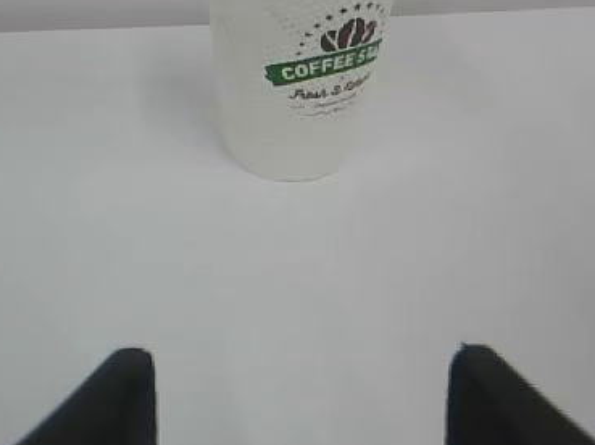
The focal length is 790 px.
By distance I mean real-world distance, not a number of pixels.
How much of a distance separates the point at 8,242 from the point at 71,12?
7.61 inches

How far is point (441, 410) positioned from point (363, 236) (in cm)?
8.5

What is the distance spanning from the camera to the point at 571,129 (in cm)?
39.2

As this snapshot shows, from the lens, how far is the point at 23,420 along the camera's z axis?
0.799 ft

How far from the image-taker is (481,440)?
0.103 meters

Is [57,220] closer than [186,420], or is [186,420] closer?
[186,420]

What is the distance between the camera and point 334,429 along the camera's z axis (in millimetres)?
250

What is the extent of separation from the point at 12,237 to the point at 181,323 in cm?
7.9

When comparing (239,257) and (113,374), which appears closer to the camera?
(113,374)

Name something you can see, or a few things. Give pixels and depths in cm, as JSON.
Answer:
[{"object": "paper cup", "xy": [313, 15], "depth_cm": 28.4}]

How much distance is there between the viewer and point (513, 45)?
0.455 m

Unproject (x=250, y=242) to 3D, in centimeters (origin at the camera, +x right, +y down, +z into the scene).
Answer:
(-1.8, 0.8, 31.2)

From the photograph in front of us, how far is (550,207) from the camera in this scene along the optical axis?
344 mm

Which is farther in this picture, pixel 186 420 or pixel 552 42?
pixel 552 42

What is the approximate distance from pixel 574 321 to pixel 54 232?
7.83 inches

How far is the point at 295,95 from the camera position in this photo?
1.018 feet

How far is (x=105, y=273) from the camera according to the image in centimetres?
29.3

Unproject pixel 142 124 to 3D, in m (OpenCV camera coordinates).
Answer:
(-0.072, -0.046, 0.368)
